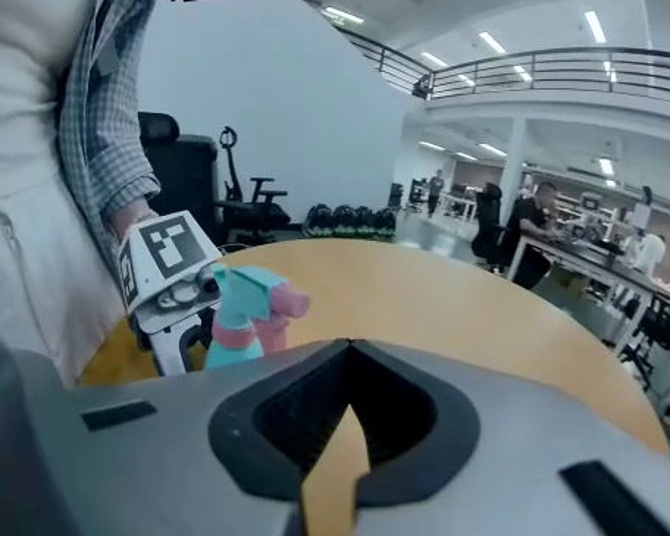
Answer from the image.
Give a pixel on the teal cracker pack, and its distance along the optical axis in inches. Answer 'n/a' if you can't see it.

n/a

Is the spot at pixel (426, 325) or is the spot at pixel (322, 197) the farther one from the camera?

The spot at pixel (322, 197)

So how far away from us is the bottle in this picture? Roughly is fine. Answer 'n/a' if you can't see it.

6 in

